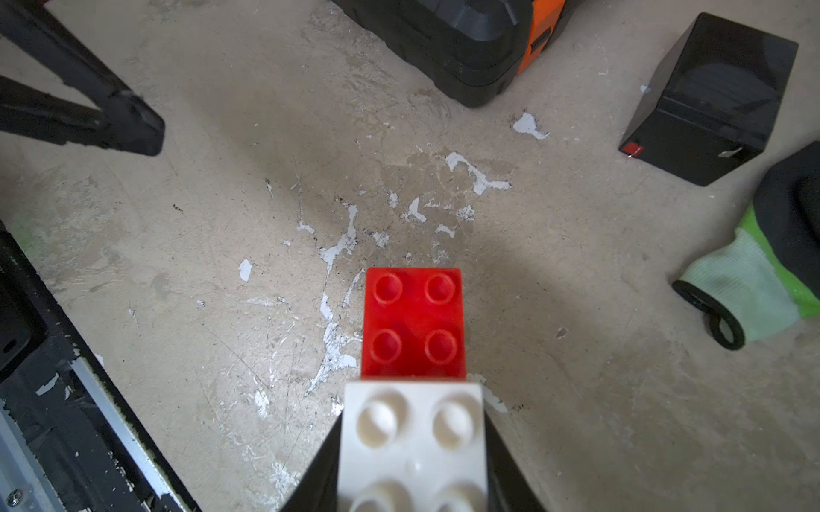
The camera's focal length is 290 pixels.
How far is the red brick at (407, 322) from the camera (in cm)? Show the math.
Real size ≈ 3.1 cm
Opposite edges: (363, 322), (464, 323)
Apparent size = √((464 − 363)² + (323 − 322)²) = 101 px
Distance = focal length × real size / apparent size = 290 × 3.1 / 101 = 8.9 cm
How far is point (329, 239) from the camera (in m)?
0.25
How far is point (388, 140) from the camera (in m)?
0.27
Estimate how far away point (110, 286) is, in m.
0.25
